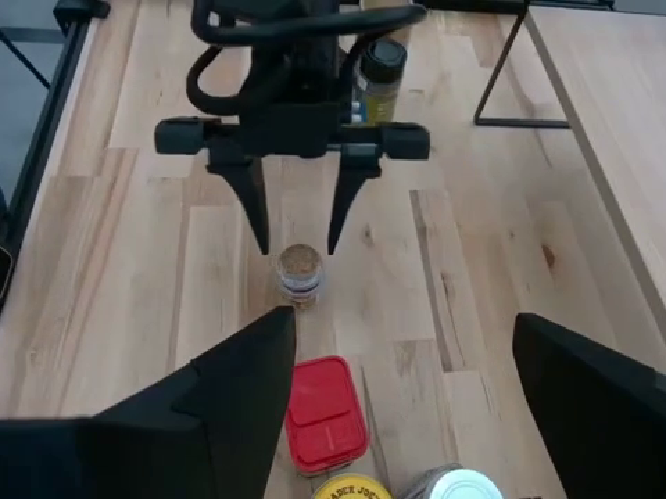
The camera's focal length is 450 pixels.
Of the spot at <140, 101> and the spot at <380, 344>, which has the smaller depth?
The spot at <380, 344>, it seems.

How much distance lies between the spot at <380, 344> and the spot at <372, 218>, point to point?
It's about 5.2 inches.

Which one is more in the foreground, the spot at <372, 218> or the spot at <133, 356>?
I'd say the spot at <133, 356>.

